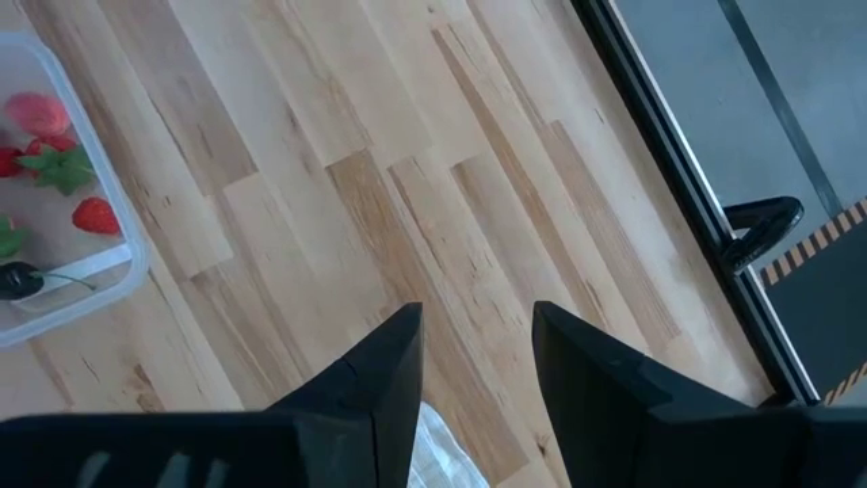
> Distance from the jaw tips to the green-topped strawberry near (10, 232) along the approach axis?
A) 0.18 m
B) 0.12 m
A
> How far forward until the jaws are level with the small red fruit near (95, 218)?
A) 0.11 m
B) 0.18 m
B
> Sideways adjustment for the small red fruit near (95, 218)?
A) 0.24 m to the right
B) 0.24 m to the left
B
> In the left-right direction, how far is the green-topped strawberry near (10, 232) from the fingers?
A) 0.29 m to the right
B) 0.29 m to the left
B
